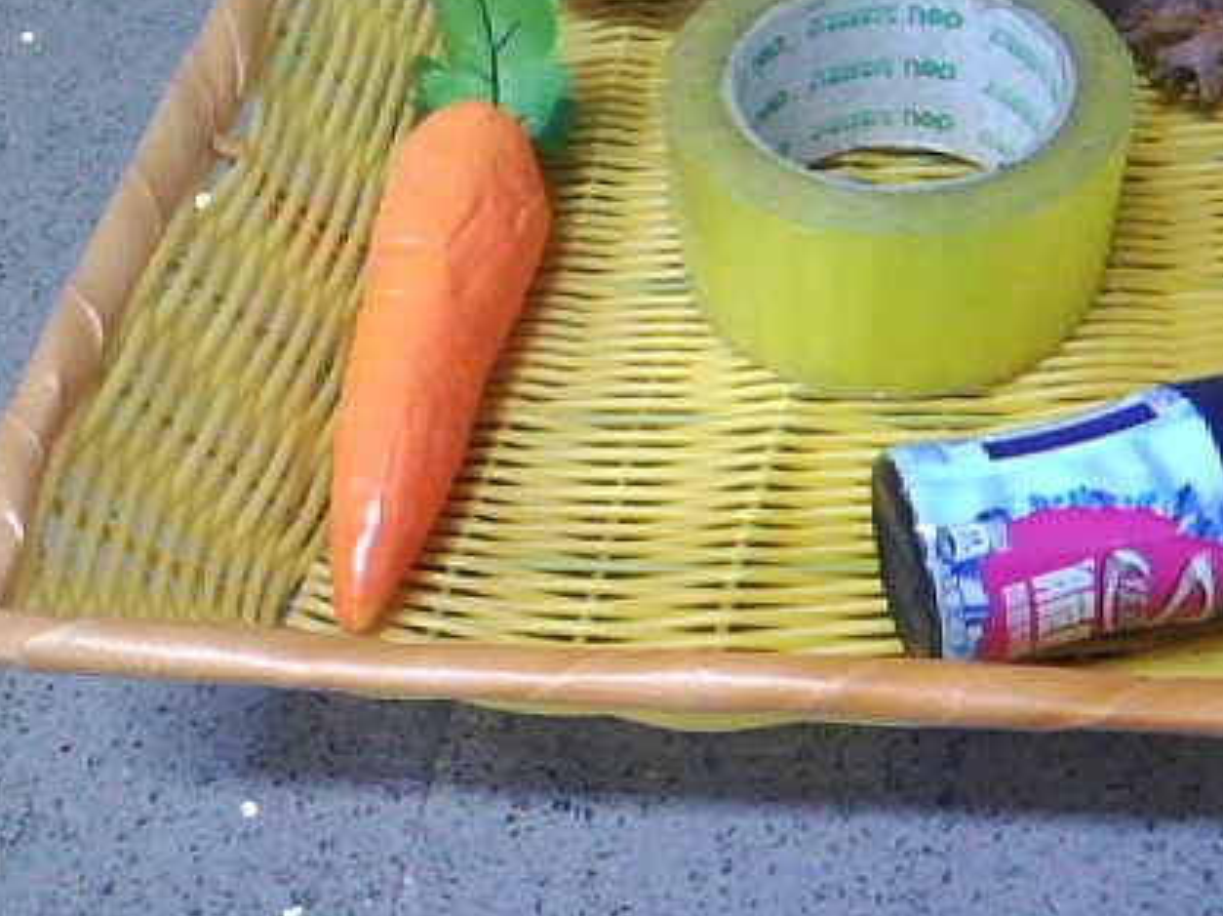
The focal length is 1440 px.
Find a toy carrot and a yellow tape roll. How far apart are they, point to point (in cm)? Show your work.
Toy carrot: pixel (463, 212), depth ≈ 34.3 cm
Yellow tape roll: pixel (855, 285), depth ≈ 32.0 cm
Difference in the image plane ≈ 9.5 cm
Depth difference = 34.3 − 32.0 = 2.3 cm
Distance = √(difference in the image plane² + depth difference²) = √(9.5² + 2.3²) = 9.8 cm
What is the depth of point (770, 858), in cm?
29.3
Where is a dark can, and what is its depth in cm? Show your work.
Location: (1148, 510)
Edges: (1074, 417), (1116, 632)
Size in pixels = √((1116 − 1074)² + (632 − 417)²) = 219 px
Physical size ≈ 4.3 cm
Distance = focal length × physical size / size in pixels = 1440 × 4.3 / 219 = 28.3 cm
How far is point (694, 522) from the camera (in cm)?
33.3
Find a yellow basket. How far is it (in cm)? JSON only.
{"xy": [653, 554], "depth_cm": 32.8}
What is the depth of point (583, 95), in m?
0.416
